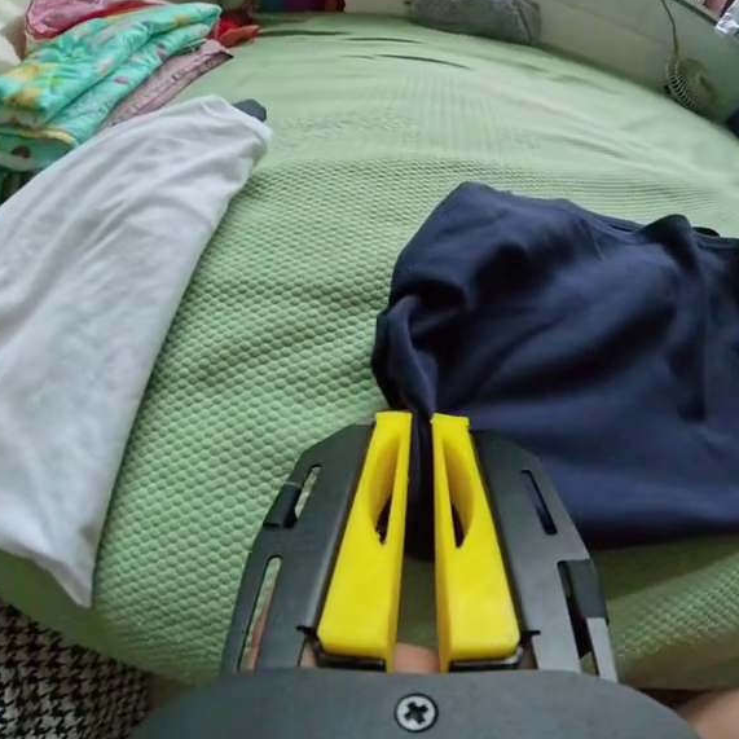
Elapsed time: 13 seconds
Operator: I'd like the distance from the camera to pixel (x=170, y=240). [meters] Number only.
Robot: 0.237
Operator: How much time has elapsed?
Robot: 13 seconds
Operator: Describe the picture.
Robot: A black gripper with yellow fingers is at the edge of a dark navy cloth on a green textured bed, with a white cloth to the left and folded fabrics and a small fan in the background.
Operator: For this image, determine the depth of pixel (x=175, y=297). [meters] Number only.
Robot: 0.232
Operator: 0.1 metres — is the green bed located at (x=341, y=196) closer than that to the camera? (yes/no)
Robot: no
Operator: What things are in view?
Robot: A gripper, a navy cloth, a white cloth, a green bed cover, folded colourful fabrics and a small fan are in view.
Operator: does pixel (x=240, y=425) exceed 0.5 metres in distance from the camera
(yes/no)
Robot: no
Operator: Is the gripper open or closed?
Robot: The gripper is nearly closed, with a narrow gap between its fingers.
